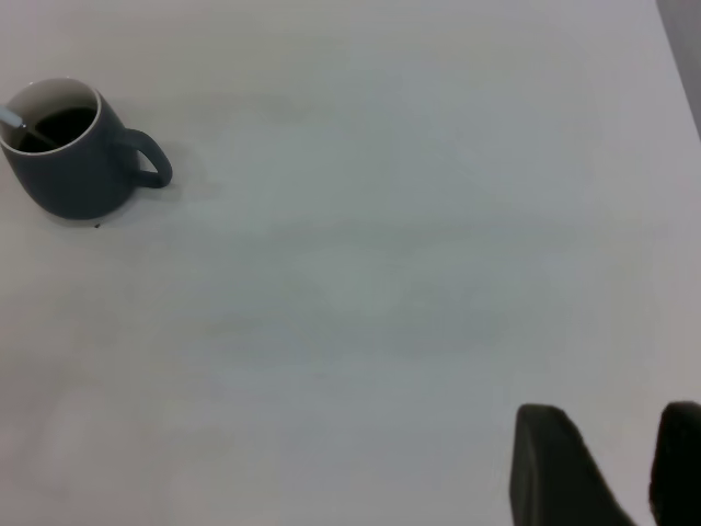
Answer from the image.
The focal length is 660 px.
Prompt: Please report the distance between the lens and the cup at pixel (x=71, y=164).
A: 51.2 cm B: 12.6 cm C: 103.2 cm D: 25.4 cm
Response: A

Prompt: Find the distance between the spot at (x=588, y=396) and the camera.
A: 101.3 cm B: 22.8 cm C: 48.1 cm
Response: C

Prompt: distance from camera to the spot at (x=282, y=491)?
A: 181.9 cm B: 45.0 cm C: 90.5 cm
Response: B

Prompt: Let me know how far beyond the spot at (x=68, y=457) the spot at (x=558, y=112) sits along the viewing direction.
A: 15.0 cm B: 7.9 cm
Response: A

